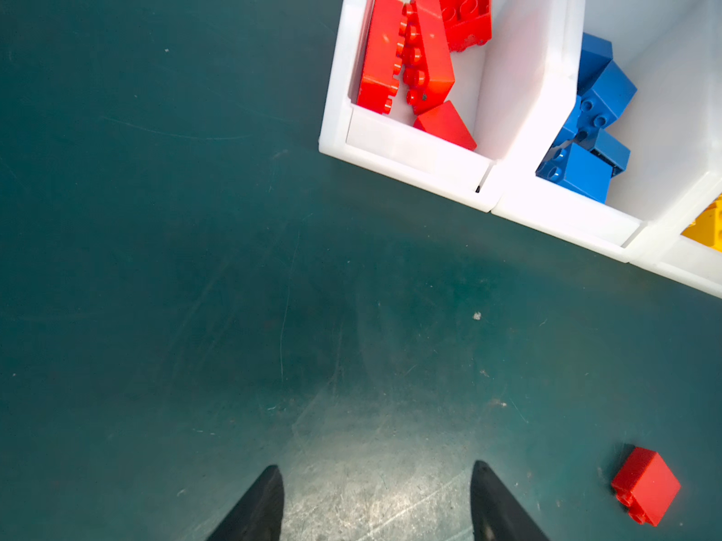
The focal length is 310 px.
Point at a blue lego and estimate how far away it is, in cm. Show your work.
Location: (601, 143)
Edges: (592, 135), (625, 168)
Size in the image = √((625 − 592)² + (168 − 135)²) = 47 px
Real size ≈ 3.5 cm
Distance = focal length × real size ÷ size in the image = 310 × 3.5 ÷ 47 = 23.1 cm
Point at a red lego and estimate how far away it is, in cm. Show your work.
Location: (646, 486)
Edges: (628, 512), (663, 461)
Size in the image = √((663 − 628)² + (512 − 461)²) = 62 px
Real size ≈ 4.4 cm
Distance = focal length × real size ÷ size in the image = 310 × 4.4 ÷ 62 = 22.0 cm
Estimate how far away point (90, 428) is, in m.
0.16
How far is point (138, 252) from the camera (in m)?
0.18
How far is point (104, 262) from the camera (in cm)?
17.4
